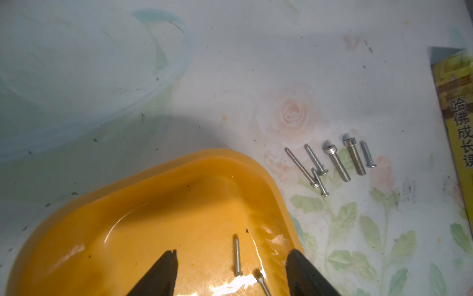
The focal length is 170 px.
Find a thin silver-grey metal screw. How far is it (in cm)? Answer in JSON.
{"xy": [330, 149], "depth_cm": 21.2}
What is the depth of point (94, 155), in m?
0.15
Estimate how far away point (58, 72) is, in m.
0.15
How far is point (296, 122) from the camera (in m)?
0.21
